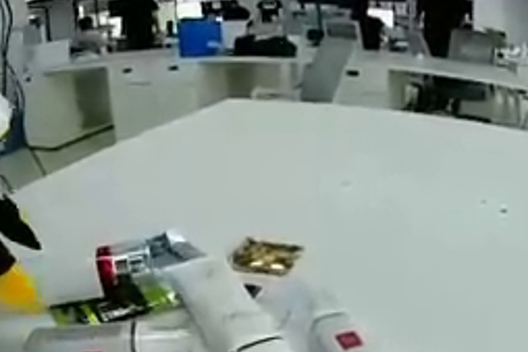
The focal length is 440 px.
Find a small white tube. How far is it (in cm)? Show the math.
Position in the image: (242, 336)
Edge pixels: (210, 346), (264, 311)
Apparent span = √((264 - 210)² + (346 - 311)²) = 64 px
True span ≈ 4.6 cm
Distance = focal length · true span / apparent span = 440 · 4.6 / 64 = 31.6 cm
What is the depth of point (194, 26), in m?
2.764
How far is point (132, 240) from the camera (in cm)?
49.1
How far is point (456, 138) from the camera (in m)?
0.795
